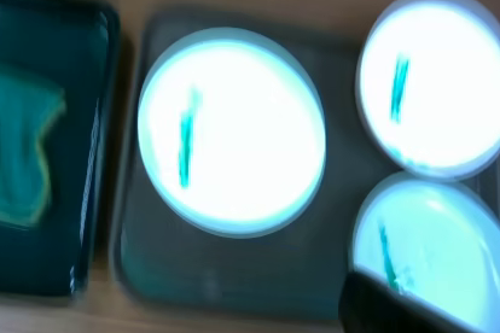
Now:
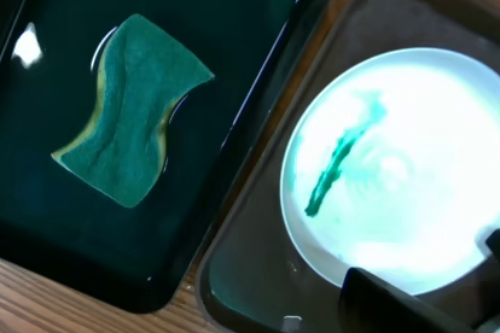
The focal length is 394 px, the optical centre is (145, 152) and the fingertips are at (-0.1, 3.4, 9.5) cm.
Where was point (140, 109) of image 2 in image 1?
[13, 141]
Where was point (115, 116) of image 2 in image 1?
out of view
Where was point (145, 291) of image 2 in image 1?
[69, 283]
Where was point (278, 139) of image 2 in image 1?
[132, 138]
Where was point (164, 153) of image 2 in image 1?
[47, 172]
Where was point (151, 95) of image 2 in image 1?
[19, 129]
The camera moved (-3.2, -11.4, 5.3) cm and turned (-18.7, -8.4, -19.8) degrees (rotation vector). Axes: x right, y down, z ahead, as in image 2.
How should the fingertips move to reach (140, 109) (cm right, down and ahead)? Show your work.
Match in image 1: (13, 141)
Lens distortion: small
With the camera's turn undone = (13, 141) rotated by (18.7, 8.4, 19.8) degrees = (101, -26)
Shift in y = -26 - 109 = -135 px
Pixels from centre = -26 - 152 = -178 px
Depth = (focal length * move down - pixels from centre * move ahead) / shift = (394 * (-11.4) - (-178) * 5.3) / (-135) = (-4491.6 - (-943.4)) / (-135) = -3548.2 / (-135) = 26.3 cm
Right of the camera = (x - centre x) * depth / focal length = (140 - 145) * 26.3 / 394 = -0.3 cm
Down from the camera = (y - centre y) * depth / focal length = (109 - 152) * 26.3 / 394 = -2.9 cm
Offset = (right, down, depth) - fingertips = (-0.3, -2.9, 26.3) - (-0.1, 3.4, 9.5) = (-0.2, -6.3, 16.8) cm
Between the fingers? no
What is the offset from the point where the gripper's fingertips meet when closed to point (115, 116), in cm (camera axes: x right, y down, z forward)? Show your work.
Match in image 1: out of view, so can't triangulate
Depth by eye ~ 25.9 cm
Right of the camera = (x - centre x) * depth / focal length = (115 - 145) * 25.9 / 394 = -2.0 cm
Down from the camera = (y - centre y) * depth / focal length = (116 - 152) * 25.9 / 394 = -2.4 cm
Offset = (right, down, depth) - fingertips = (-2.0, -2.4, 25.9) - (-0.1, 3.4, 9.5) = (-1.9, -5.8, 16.4) cm
Between the fingers? no
